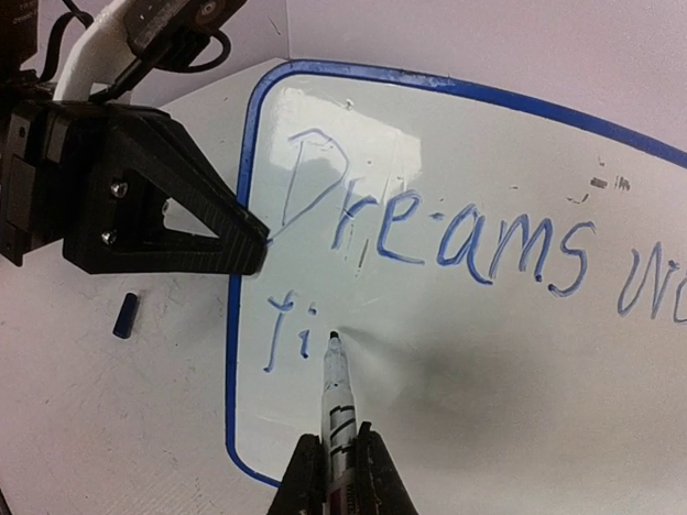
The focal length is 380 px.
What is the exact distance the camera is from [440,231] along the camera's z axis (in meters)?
0.129

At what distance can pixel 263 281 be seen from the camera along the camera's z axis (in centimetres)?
15.3

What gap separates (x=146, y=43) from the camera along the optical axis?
0.380 feet

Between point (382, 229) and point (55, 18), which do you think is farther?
point (55, 18)

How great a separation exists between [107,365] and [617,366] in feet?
1.089

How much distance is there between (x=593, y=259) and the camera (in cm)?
11.6

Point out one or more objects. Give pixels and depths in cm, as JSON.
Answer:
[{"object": "small blue marker cap", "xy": [123, 314], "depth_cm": 28.5}]

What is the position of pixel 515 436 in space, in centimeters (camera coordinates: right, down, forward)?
(7.4, 7.6, 13.9)

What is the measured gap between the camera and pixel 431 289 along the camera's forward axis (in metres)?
0.135

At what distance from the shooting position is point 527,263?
0.124 metres

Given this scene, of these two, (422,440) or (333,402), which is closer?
(333,402)

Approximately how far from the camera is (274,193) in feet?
0.466

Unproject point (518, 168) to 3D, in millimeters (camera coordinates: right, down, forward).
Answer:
(59, -30, 117)

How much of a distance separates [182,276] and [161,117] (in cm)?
19.3

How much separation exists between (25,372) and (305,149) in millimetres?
322

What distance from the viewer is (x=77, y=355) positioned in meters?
0.260

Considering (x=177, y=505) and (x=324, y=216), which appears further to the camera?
(x=177, y=505)

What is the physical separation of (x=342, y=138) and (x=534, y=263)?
0.081 meters
